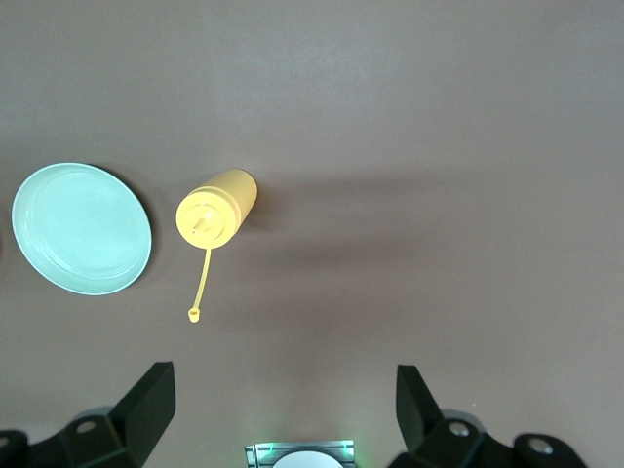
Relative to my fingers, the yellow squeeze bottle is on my left.
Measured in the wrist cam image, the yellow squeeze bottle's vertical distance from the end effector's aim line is 2.3 in up.
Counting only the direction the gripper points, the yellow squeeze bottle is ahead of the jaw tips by 8.8 in.
